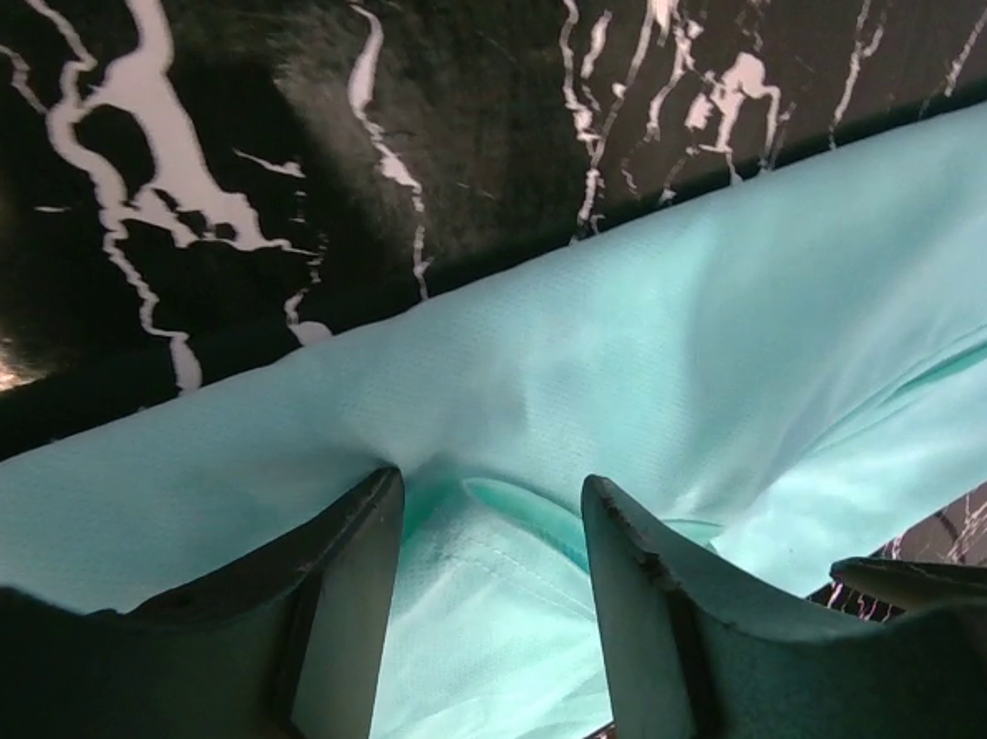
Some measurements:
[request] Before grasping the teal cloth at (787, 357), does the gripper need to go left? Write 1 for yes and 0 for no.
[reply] 0
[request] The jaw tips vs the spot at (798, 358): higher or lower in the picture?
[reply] lower
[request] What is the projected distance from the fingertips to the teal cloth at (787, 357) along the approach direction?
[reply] 5.8 cm
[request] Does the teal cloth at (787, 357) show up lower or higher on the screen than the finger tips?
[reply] higher
